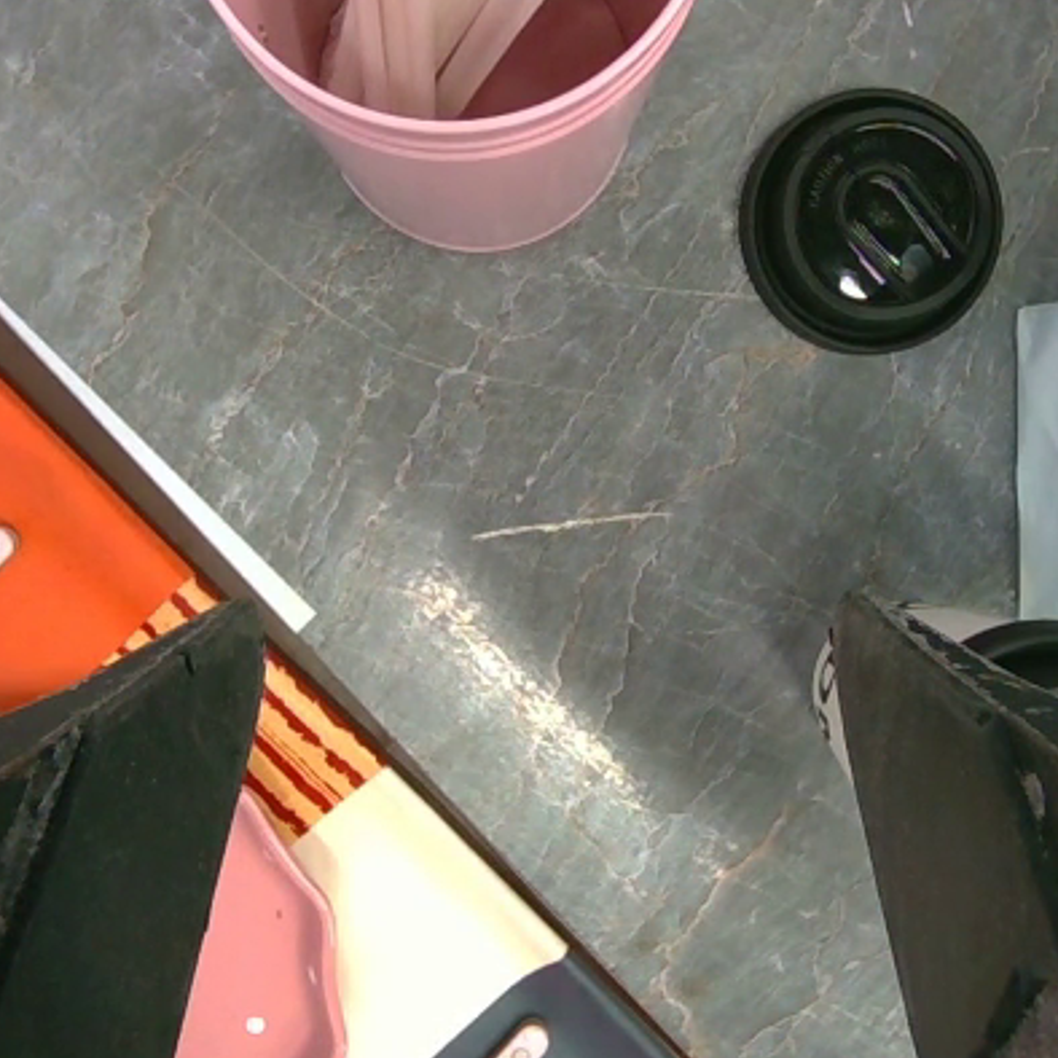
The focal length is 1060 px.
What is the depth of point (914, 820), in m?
0.115
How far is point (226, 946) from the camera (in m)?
0.364
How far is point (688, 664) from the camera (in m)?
0.374
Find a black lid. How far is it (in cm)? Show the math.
Pixel: (874, 200)
Edges: (871, 89), (871, 353)
Size in the image = 353 − 89 = 264 px
Real size ≈ 8.8 cm
Depth = focal length × real size ÷ size in the image = 1060 × 8.8 ÷ 264 = 35.3 cm
